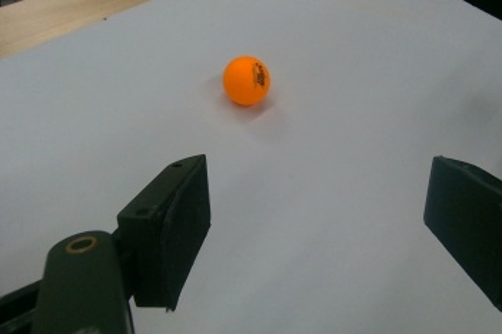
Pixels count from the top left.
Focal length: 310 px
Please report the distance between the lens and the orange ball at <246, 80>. 249 mm
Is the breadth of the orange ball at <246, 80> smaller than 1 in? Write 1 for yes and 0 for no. 0
